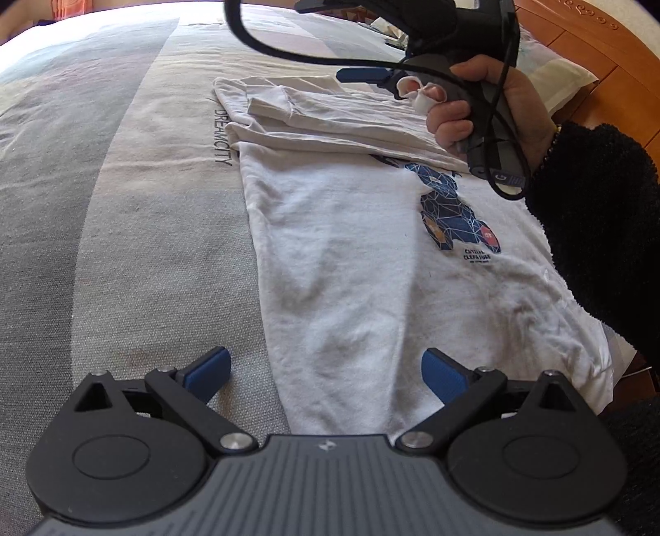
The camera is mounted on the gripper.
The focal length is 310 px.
Which one's nearer, the surface at (x=505, y=349) or the surface at (x=123, y=235)?

the surface at (x=123, y=235)

Estimate the camera's range to the surface at (x=361, y=311). Round it. Write numbers in words.

nineteen centimetres

Is the surface at (x=564, y=238) more distant from the camera than 10 centimetres?

yes

How far is the surface at (x=272, y=279) from where the picture was taken? Round it. Write numbers in words.

seventeen centimetres

